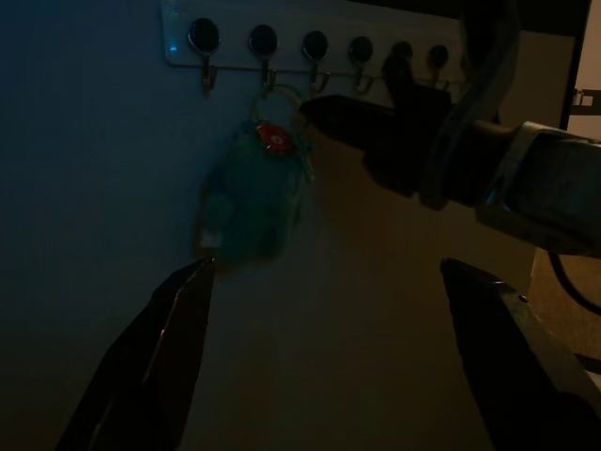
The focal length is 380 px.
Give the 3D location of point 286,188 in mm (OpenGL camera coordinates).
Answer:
(-10, 27, -267)

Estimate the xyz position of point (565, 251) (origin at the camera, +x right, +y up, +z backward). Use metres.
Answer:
(0.132, -0.013, -0.185)

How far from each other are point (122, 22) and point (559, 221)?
0.894ft

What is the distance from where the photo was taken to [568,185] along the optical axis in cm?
16.6

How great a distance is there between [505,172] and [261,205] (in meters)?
0.153

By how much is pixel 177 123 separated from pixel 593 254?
25.8 cm

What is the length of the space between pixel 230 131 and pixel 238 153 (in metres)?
0.036

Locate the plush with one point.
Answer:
[253,197]

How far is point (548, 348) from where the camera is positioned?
0.068 metres

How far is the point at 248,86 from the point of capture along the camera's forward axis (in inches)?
11.06

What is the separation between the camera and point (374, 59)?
32.1 cm

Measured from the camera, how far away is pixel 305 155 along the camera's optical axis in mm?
271

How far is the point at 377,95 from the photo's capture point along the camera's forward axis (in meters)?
0.329

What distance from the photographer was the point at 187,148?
0.273 m

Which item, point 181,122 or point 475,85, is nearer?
point 475,85

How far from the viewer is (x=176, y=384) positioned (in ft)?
0.259

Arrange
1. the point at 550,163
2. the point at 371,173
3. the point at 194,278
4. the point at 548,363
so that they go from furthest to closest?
the point at 371,173 → the point at 550,163 → the point at 194,278 → the point at 548,363
